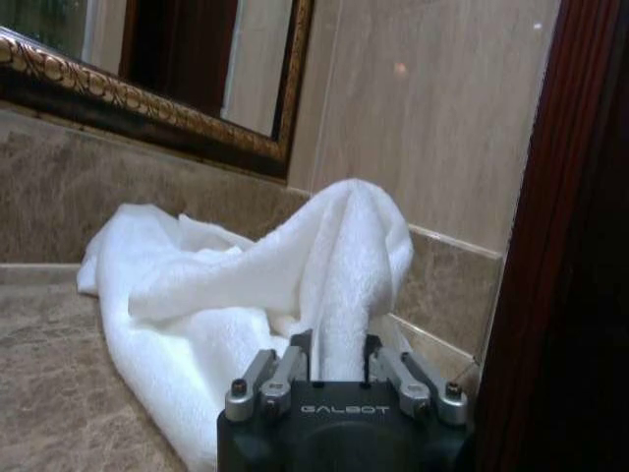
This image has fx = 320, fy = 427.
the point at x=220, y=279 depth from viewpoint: 24 centimetres
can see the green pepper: Nope
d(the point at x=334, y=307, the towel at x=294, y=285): 6 centimetres
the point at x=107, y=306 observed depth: 25 centimetres
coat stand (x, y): Coat stand not found
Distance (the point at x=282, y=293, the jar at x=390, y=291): No jar in this image
